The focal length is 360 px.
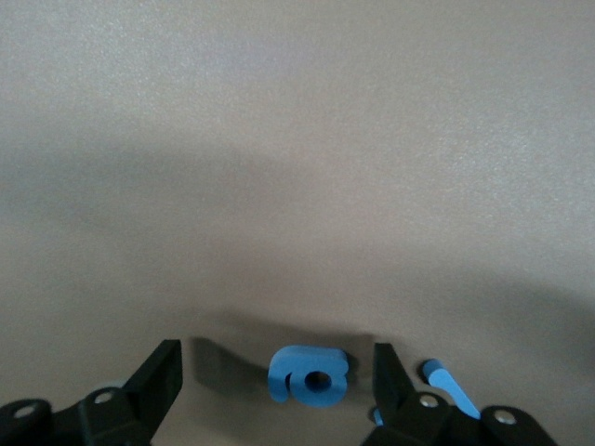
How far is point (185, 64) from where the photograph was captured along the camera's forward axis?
0.455 ft

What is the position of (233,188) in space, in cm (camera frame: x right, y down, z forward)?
(-2.7, -1.6, 14.5)

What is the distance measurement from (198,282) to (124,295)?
0.034m

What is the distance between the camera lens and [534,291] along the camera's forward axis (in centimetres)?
14.5

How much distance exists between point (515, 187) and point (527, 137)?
0.019m

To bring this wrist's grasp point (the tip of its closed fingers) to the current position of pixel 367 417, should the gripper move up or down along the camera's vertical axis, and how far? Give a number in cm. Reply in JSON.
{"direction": "down", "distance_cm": 2.2}

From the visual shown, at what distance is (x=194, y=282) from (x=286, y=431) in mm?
79

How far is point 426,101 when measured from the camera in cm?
13.6

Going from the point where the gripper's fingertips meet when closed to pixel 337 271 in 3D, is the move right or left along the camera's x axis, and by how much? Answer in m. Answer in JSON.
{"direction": "right", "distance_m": 0.025}

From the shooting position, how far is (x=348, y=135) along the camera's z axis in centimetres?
14.0

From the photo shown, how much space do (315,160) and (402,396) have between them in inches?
3.51

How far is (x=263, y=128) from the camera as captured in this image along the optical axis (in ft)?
0.463

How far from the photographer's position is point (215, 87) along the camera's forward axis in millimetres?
140

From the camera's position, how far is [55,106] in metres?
0.144

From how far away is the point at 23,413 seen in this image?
0.318 feet

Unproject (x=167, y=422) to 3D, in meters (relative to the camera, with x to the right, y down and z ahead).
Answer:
(-0.061, 0.090, 0.164)

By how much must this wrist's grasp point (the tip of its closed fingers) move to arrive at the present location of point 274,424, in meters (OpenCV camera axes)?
(-0.001, 0.026, -0.003)

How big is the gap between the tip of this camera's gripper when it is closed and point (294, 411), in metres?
0.022

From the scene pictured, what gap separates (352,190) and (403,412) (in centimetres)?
7.9

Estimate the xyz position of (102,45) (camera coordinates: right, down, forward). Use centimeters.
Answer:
(-7.7, -7.1, 13.9)

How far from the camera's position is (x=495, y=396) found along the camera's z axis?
0.153 meters

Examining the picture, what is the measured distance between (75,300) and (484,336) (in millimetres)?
176
